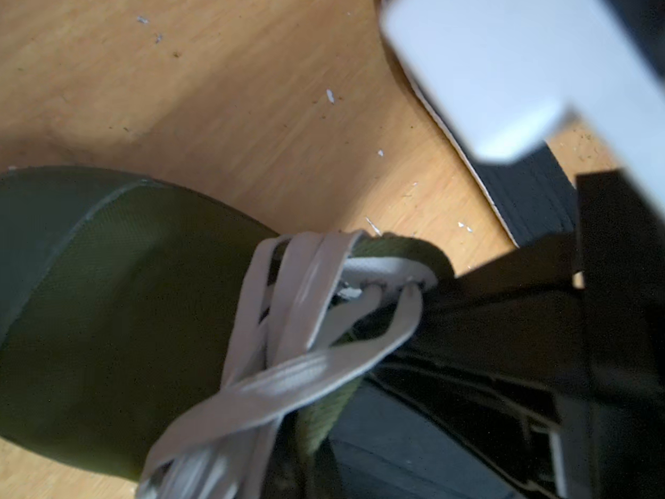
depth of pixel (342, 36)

22 cm

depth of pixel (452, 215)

25 cm

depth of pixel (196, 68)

18 cm

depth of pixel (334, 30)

22 cm

